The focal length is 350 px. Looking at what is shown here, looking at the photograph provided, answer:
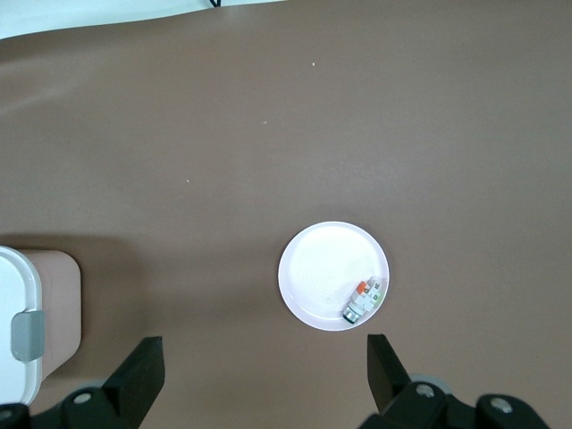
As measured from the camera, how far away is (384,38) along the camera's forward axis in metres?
0.581

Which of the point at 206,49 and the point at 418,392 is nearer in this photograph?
the point at 418,392

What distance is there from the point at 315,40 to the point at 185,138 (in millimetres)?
278

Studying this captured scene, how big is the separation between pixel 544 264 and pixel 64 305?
0.791 metres

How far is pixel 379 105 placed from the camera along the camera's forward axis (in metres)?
0.584

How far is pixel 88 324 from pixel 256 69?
0.540 metres

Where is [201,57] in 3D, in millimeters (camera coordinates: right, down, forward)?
(-150, -274, 595)

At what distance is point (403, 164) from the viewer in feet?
1.918

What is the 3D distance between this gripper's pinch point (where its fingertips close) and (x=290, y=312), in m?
0.448

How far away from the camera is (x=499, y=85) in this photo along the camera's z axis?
575 millimetres

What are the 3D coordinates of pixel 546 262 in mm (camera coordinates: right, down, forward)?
(436, 78, 578)

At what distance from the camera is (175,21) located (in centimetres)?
59.5

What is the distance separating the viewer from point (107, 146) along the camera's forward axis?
60.6 cm

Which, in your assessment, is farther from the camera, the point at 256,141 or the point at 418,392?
the point at 256,141

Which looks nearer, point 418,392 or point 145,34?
point 418,392

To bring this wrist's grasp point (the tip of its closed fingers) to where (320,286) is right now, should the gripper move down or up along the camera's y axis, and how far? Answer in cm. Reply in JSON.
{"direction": "down", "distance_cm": 6.1}

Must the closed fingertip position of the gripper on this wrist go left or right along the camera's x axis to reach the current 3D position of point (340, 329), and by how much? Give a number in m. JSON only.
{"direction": "right", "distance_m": 0.099}

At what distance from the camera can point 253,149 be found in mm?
595

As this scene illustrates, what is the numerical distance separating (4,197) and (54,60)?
0.262m

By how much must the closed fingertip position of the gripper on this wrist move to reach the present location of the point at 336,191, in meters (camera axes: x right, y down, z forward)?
(0.093, -0.101, 0.427)

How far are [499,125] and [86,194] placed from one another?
723 mm

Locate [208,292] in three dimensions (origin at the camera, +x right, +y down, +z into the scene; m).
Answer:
(-0.139, 0.134, 0.604)

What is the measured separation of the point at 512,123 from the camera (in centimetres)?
57.5

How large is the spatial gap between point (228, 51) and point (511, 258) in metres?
0.599

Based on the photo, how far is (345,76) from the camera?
23.05 inches
